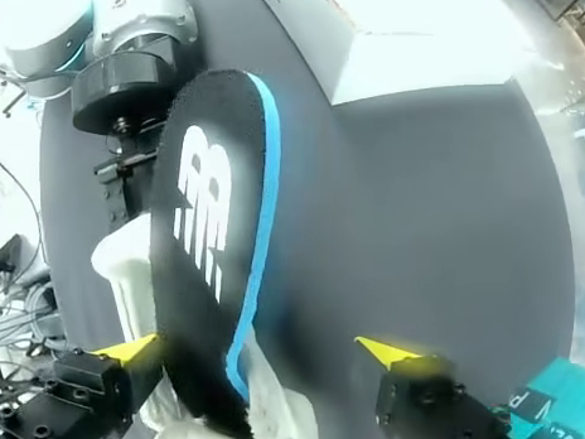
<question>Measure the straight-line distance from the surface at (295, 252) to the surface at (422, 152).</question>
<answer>Straight line: 6.3 in.</answer>
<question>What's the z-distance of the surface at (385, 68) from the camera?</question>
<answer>Depth: 7.5 in.</answer>
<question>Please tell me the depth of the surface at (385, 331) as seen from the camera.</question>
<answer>I'd say 8.5 in.</answer>
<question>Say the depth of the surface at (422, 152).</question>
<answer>Around 9.3 in.</answer>
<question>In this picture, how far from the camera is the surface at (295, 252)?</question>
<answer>About 8.7 in from the camera.</answer>
